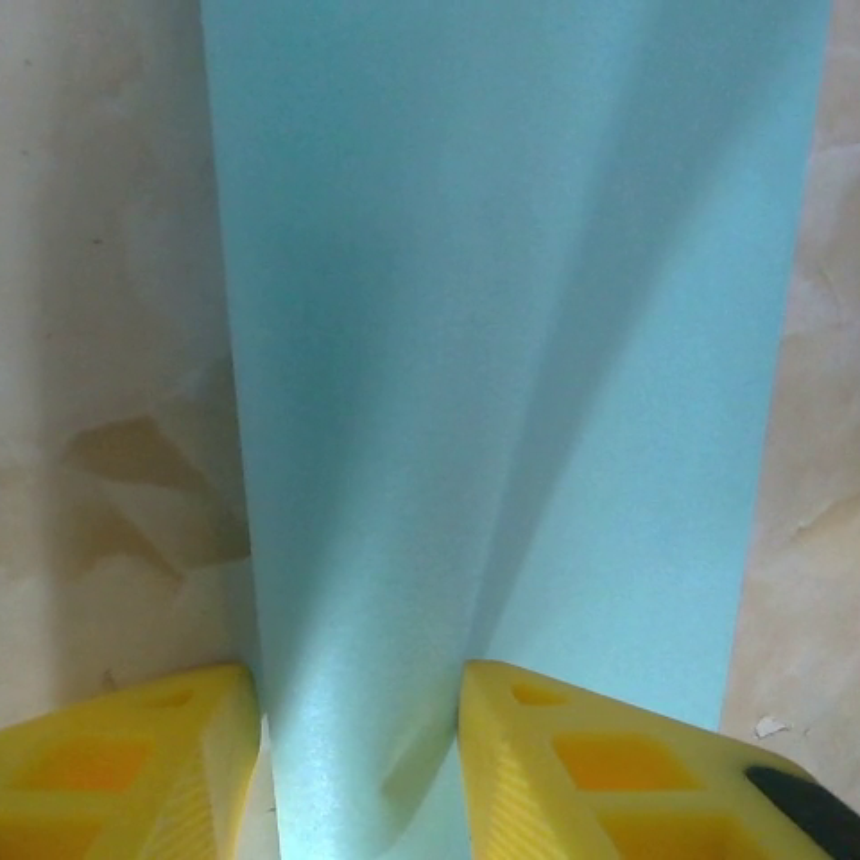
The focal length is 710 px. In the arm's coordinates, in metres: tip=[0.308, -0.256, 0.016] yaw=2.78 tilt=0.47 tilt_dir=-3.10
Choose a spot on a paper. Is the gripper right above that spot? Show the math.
Paper: pixel (536, 359)
Where the gripper would land: (349, 692)
Error right in the image ≈ 0.025 m
Error up in the image ≈ 0.044 m
Image right, in the arm's axes = (cos(yaw), sin(yaw)) = (cos(2.78), sin(2.78)) = (-0.935, 0.354)
Image up, in the arm's axes = (-sin(yaw), cos(yaw)) = (-0.354, -0.935)
Move = error right * image right + error up * image up = 0.025 * (-0.935, 0.354) + 0.044 * (-0.354, -0.935) = (-0.039, -0.032) m
Goal = tip + move = (0.308, -0.256) + (-0.039, -0.032) = (0.269, -0.288) m
Distance to move = sqrt((-0.039)^2 + (-0.032)^2) = 0.050 m
Lined up (within 0.02 m)? 0.050 >= 0.02, so no
